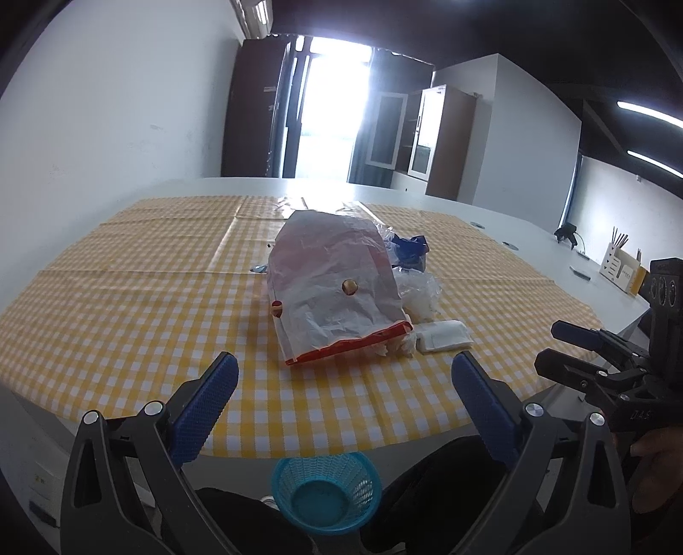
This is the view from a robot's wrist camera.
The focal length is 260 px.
The z-distance from the camera to pixel 288,205 is 0.73 meters.
The depth at pixel 385,107 is 2.87 meters.
The camera sees pixel 363,162 at a depth of 3.33 meters.
Pixel 469,102 is at a depth of 2.07 meters.
The distance separating pixel 319,344 and pixel 363,162 is roughly 3.56 meters.
In this image, the depth of pixel 349,73 is roughly 2.79 meters.
The range from the camera to pixel 327,305 is 0.23 meters.
From where the picture was taken, pixel 319,344 is about 0.22 meters away.
